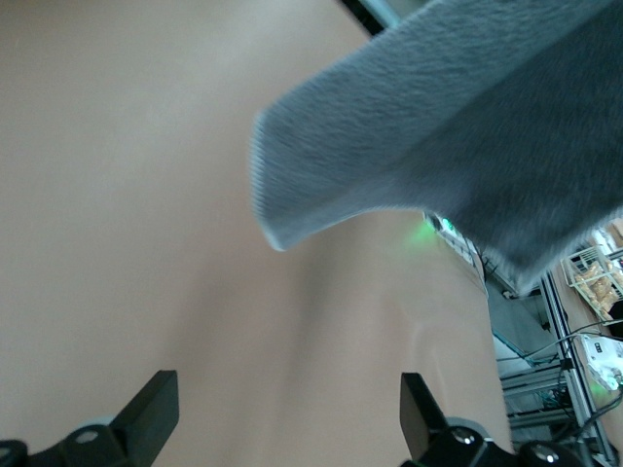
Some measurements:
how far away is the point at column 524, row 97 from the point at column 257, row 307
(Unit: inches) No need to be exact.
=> Roughly 16 inches in a straight line.
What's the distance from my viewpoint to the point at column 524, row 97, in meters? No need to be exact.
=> About 0.17 meters from the camera.
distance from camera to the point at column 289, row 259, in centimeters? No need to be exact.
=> Somewhere near 60 centimeters.
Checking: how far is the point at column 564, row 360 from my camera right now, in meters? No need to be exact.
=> Maybe 1.40 meters.
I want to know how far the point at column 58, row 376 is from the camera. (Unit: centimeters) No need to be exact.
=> Somewhere near 33 centimeters.
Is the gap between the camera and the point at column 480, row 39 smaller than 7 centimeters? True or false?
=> false
